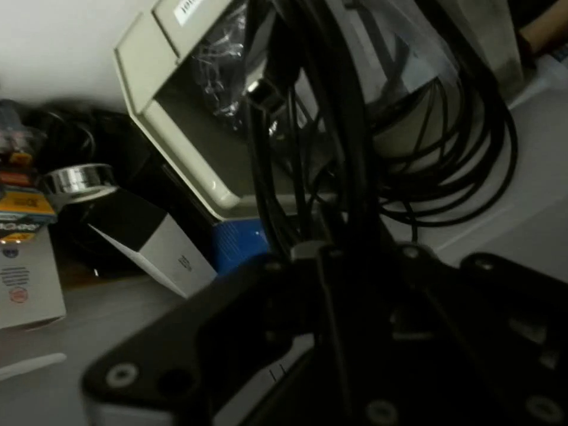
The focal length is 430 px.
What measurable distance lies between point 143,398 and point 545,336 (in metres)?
0.094

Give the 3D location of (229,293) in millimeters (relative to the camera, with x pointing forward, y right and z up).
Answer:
(105, -13, -19)

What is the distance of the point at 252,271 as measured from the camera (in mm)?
114

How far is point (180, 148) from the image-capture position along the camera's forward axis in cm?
31.1

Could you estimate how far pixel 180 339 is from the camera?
0.292 ft

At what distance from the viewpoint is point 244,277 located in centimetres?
11.2

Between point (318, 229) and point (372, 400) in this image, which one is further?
point (318, 229)

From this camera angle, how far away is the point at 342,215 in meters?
0.157

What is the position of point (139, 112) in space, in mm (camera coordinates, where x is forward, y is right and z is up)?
(311, -104, 73)

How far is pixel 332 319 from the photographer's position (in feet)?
0.298

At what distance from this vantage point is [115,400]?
7.4cm

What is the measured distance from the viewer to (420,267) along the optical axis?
12.0cm

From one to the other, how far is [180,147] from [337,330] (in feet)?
0.817

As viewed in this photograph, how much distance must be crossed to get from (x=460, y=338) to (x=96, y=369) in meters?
0.070

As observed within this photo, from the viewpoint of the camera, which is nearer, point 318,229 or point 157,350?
point 157,350

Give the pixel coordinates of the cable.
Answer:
(339,88)
